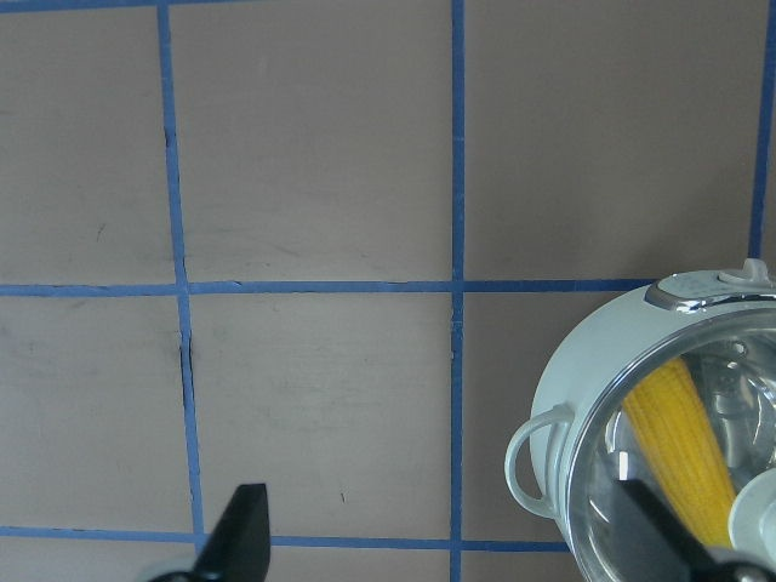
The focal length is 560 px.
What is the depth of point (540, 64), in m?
0.441
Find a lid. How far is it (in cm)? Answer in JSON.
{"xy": [683, 424], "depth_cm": 38.1}
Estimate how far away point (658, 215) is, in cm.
45.2
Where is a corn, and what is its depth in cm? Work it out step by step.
Position in the image: (663, 406)
Opposite edges: (654, 472), (718, 446)
Size in pixels = √((718 - 654)² + (472 - 446)²) = 69 px
True size ≈ 4.6 cm
Distance = focal length × true size / size in pixels = 560 × 4.6 / 69 = 37.3 cm
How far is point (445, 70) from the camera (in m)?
0.446
